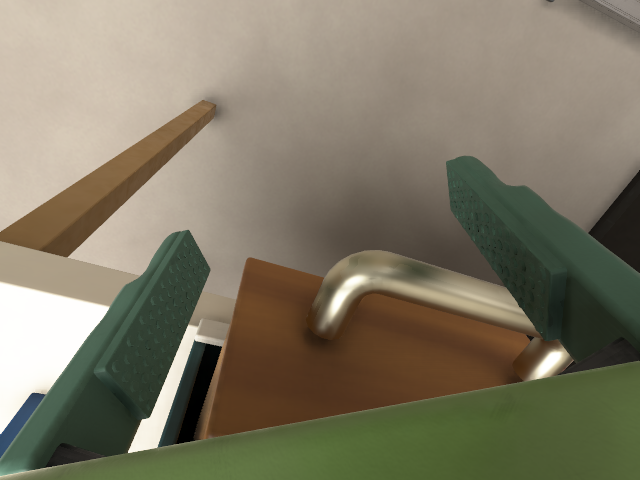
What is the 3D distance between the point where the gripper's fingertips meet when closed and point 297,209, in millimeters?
921

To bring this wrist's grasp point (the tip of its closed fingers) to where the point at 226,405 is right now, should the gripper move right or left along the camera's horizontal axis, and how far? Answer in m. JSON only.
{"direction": "left", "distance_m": 0.027}

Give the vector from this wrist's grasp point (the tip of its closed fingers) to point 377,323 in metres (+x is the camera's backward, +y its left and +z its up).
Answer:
(-0.023, -0.028, -0.047)

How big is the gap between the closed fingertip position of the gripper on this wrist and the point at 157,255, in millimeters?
63

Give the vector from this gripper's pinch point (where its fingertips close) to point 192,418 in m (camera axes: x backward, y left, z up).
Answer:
(-0.141, 0.102, -0.151)

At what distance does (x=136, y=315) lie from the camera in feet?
0.342

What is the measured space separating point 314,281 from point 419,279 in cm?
6.6

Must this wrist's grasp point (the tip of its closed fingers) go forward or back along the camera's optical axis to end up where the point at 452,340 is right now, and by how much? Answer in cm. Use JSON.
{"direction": "forward", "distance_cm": 3.3}

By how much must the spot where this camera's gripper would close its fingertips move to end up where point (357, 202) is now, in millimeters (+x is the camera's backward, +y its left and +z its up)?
(-914, -112, 103)

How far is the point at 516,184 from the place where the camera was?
1.059m

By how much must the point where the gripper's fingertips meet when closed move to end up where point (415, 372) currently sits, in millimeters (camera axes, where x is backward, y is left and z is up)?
(-3, -40, -63)

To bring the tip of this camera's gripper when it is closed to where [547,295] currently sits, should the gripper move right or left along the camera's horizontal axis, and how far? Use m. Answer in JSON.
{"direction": "right", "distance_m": 0.050}

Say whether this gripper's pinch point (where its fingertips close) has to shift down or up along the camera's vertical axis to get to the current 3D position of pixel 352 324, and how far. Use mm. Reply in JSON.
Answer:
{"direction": "down", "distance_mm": 46}

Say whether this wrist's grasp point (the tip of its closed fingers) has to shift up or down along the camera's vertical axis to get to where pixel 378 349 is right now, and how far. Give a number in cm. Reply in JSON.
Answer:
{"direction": "down", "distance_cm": 5.5}

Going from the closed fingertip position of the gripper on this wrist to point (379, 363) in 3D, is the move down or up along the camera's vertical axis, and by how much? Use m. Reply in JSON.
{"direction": "down", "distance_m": 0.059}

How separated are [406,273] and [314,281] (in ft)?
0.212

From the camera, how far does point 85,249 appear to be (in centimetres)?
108.9

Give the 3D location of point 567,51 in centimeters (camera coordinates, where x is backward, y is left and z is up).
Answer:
(-88.9, -61.5, 46.8)

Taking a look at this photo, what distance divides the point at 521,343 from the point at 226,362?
6.57 inches

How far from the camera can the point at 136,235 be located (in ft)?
3.528
